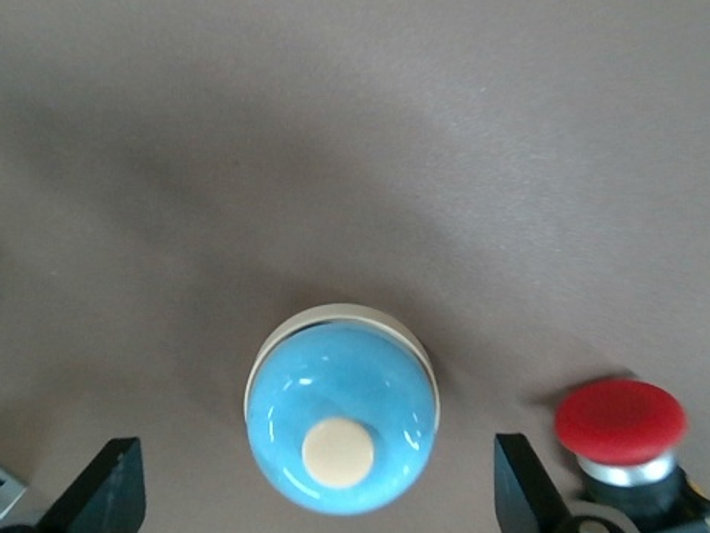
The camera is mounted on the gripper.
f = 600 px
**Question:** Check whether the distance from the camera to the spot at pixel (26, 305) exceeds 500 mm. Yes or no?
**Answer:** no

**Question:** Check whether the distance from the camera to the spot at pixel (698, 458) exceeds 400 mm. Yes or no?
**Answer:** no

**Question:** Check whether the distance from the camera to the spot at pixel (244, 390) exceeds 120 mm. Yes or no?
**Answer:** yes

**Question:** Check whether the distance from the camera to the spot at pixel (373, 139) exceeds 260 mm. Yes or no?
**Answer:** no

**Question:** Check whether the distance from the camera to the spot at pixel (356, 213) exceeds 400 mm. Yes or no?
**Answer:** no

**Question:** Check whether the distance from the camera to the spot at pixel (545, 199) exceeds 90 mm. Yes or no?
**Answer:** yes

